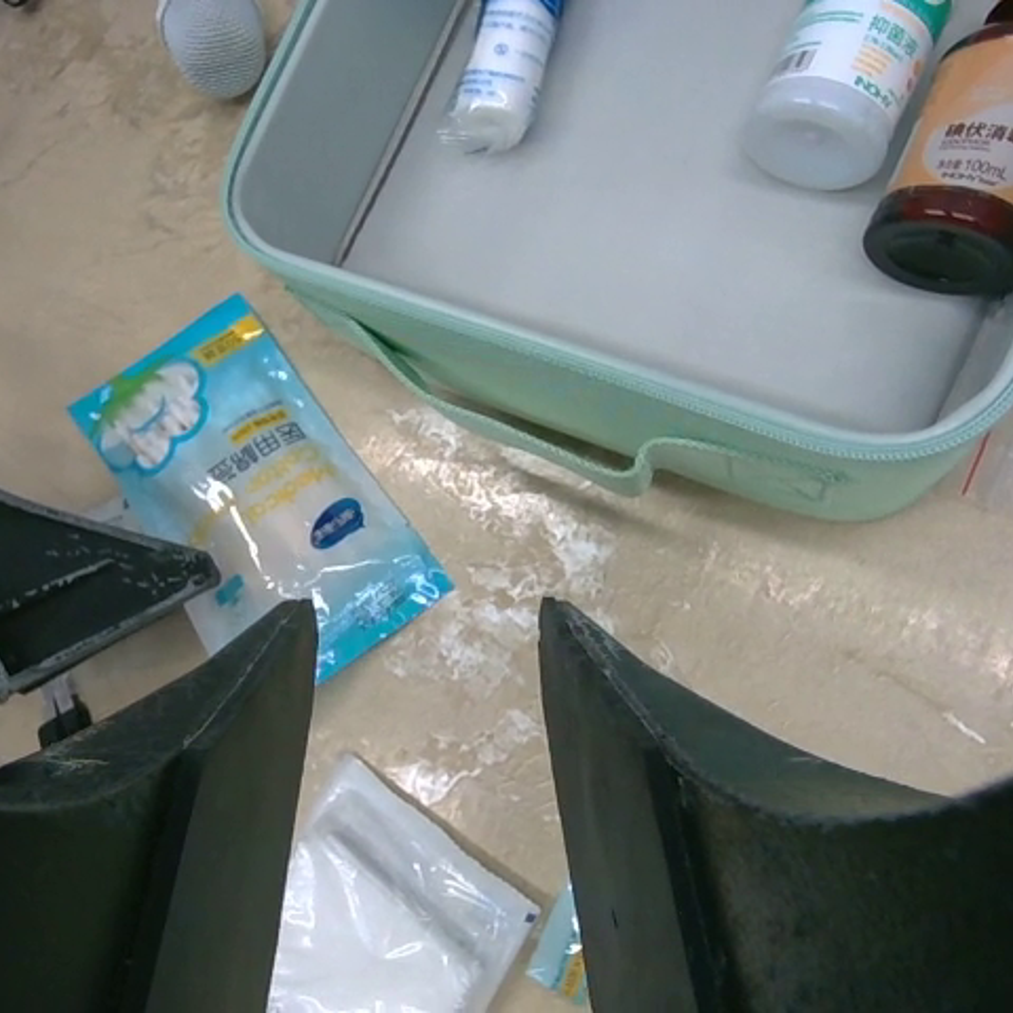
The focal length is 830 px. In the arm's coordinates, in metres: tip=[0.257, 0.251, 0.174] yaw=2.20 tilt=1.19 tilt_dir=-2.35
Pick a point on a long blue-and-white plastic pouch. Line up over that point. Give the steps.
Long blue-and-white plastic pouch: pixel (224, 452)
Going straight down, the gripper lands at: (597, 687)
Error right in the picture ≈ -0.142 m
Error up in the picture ≈ 0.097 m
Picture right, in the arm's axes = (cos(yaw), sin(yaw)) = (cos(2.20), sin(2.20)) = (-0.589, 0.808)
Picture up, in the arm's axes = (-sin(yaw), cos(yaw)) = (-0.808, -0.589)
Move = error right · picture right + error up · picture up = -0.142 · (-0.589, 0.808) + 0.097 · (-0.808, -0.589) = (0.005, -0.172) m
Target = tip + move = (0.257, 0.251) + (0.005, -0.172) = (0.262, 0.079) m
Distance to move = √(0.005² + (-0.172)²) = 0.172 m
Lined up before the move (within 0.02 m)? 0.172 ≥ 0.02, so no
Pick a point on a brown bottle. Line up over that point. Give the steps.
Brown bottle: pixel (959, 220)
Going straight down, the gripper lands at: (597, 687)
Error right in the picture ≈ 0.120 m
Error up in the picture ≈ 0.119 m
Picture right, in the arm's axes = (cos(yaw), sin(yaw)) = (cos(2.20), sin(2.20)) = (-0.589, 0.808)
Picture up, in the arm's axes = (-sin(yaw), cos(yaw)) = (-0.808, -0.589)
Move = error right · picture right + error up · picture up = 0.120 · (-0.589, 0.808) + 0.119 · (-0.808, -0.589) = (-0.167, 0.027) m
Target = tip + move = (0.257, 0.251) + (-0.167, 0.027) = (0.090, 0.278) m
Distance to move = √((-0.167)² + 0.027²) = 0.169 m
Lined up before the move (within 0.02 m)? 0.169 ≥ 0.02, so no
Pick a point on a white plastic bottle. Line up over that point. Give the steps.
White plastic bottle: pixel (847, 72)
Going straight down, the gripper lands at: (597, 687)
Error right in the picture ≈ 0.099 m
Error up in the picture ≈ 0.174 m
Picture right, in the arm's axes = (cos(yaw), sin(yaw)) = (cos(2.20), sin(2.20)) = (-0.589, 0.808)
Picture up, in the arm's axes = (-sin(yaw), cos(yaw)) = (-0.808, -0.589)
Move = error right · picture right + error up · picture up = 0.099 · (-0.589, 0.808) + 0.174 · (-0.808, -0.589) = (-0.199, -0.022) m
Target = tip + move = (0.257, 0.251) + (-0.199, -0.022) = (0.058, 0.229) m
Distance to move = √((-0.199)² + (-0.022)²) = 0.200 m
Lined up before the move (within 0.02 m)? 0.200 ≥ 0.02, so no
